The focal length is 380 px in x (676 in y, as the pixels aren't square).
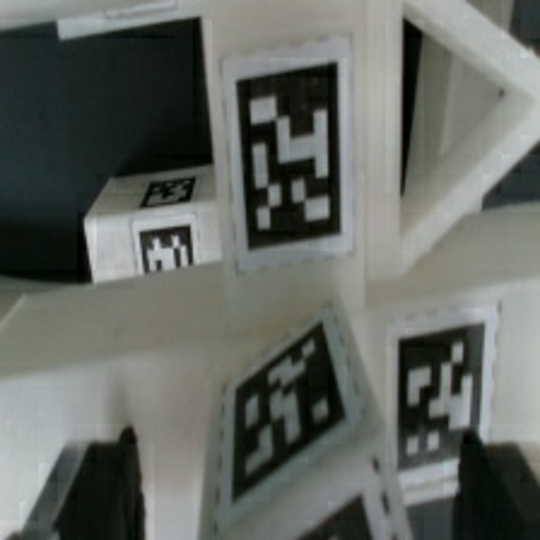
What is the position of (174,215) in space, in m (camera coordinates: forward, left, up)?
(0.165, 0.043, 0.012)

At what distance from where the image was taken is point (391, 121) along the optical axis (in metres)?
0.093

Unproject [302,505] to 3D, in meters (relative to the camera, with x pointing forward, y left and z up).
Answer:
(0.063, -0.005, -0.022)

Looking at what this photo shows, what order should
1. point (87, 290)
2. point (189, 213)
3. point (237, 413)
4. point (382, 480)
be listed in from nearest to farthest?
point (382, 480) → point (237, 413) → point (87, 290) → point (189, 213)

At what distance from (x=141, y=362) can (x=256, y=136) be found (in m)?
0.041

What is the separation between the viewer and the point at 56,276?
0.627 ft

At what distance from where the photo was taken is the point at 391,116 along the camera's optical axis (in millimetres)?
93

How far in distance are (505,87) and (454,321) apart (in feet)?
0.116

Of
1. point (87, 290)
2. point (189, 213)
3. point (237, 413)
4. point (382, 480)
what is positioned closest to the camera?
point (382, 480)

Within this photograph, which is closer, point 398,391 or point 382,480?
point 382,480

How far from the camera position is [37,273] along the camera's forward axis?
18.9 cm

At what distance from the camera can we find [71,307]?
0.361 ft

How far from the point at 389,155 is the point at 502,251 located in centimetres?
3.5

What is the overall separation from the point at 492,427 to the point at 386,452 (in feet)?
0.180

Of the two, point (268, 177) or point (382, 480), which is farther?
point (268, 177)

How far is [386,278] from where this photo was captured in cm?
10.0

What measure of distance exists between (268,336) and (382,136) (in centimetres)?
3.9

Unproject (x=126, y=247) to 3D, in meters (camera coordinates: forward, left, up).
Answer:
(0.166, 0.064, 0.005)

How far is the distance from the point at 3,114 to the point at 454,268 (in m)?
0.186

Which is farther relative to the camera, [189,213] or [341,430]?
[189,213]

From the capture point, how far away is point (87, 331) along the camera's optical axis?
10.1cm

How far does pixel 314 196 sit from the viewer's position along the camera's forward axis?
8.7 cm

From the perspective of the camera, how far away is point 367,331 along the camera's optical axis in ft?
0.307
